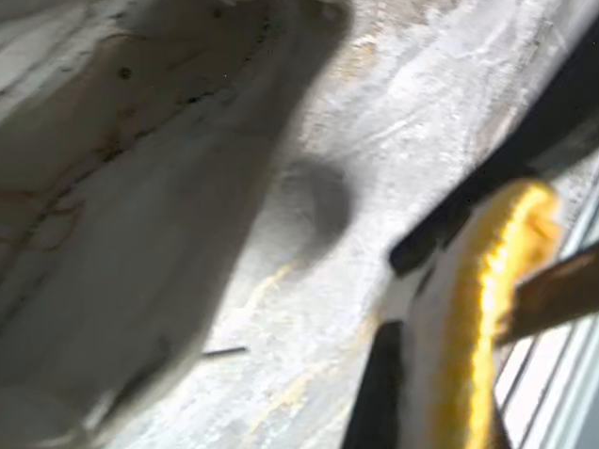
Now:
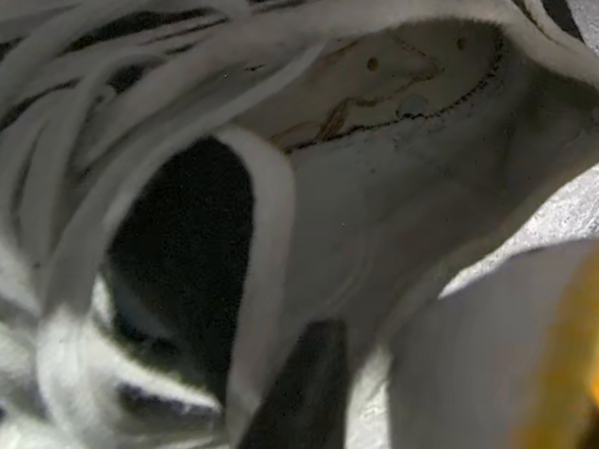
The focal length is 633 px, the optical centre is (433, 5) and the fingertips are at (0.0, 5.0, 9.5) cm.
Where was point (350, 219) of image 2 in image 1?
[157, 213]
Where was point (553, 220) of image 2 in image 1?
[443, 119]
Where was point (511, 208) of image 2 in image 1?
[276, 139]
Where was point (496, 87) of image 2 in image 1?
[276, 34]
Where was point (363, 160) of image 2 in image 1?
[157, 160]
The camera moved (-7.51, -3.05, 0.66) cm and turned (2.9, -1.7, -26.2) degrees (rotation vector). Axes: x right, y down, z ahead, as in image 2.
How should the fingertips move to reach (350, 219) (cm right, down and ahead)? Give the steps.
In image 1: (157, 213)
Lens distortion: small
Without the rotation = (157, 213) rotated by (-2.9, 1.7, 26.2) degrees = (105, 105)
Disparity in x = 105 − 350 = -245 px
Pixels from centre = 105 − 433 = -328 px
Depth = (focal length × move right − pixels from centre × move ahead) / disparity = (633 × (-7.51) − (-328) × 0.66) / (-245) = (-4753.83 − (-216.48)) / (-245) = -4537.35 / (-245) = 18.5 cm
Right of the camera ≈ -2.4 cm
Down from the camera ≈ 5.9 cm
Offset = (right, down, depth) − fingertips = (-2.4, 5.9, 18.5) − (0.0, 5.0, 9.5) = (-2.4, 0.9, 9.0) cm
Would closing now pinch that exact spot? no
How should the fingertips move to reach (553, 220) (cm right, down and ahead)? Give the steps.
In image 1: (443, 119)
Lens distortion: small
Without the rotation = (443, 119) rotated by (-2.9, 1.7, 26.2) degrees = (402, 148)
Disparity in x = 402 − 553 = -151 px
Pixels from centre = 402 − 433 = -31 px
Depth = (focal length × move right − pixels from centre × move ahead) / disparity = (633 × (-7.51) − (-31) × 0.66) / (-151) = (-4753.83 − (-20.46)) / (-151) = -4733.37 / (-151) = 31.3 cm
Right of the camera ≈ 6.0 cm
Down from the camera ≈ 10.0 cm
Offset = (right, down, depth) − fingertips = (6.0, 10.0, 31.3) − (0.0, 5.0, 9.5) = (6.0, 5.0, 21.8) cm
Would closing now pinch that exact spot? no
